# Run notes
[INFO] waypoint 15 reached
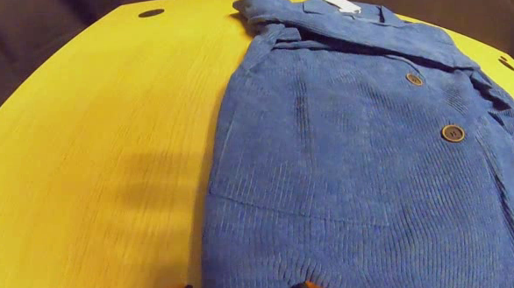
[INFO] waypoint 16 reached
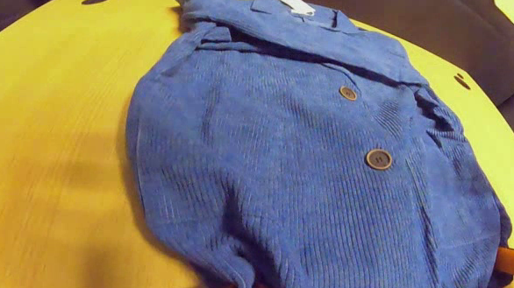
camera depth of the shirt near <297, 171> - 0.203 metres.
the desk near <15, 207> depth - 0.146 metres.
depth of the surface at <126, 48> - 0.301 metres.
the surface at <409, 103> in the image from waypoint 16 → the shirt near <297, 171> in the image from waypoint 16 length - 0.202 metres.
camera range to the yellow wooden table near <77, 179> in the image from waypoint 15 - 0.195 metres.
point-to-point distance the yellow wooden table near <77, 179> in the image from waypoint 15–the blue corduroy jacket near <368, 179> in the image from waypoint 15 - 0.225 metres.
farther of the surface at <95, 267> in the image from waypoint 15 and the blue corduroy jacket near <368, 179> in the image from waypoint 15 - The blue corduroy jacket near <368, 179> in the image from waypoint 15.
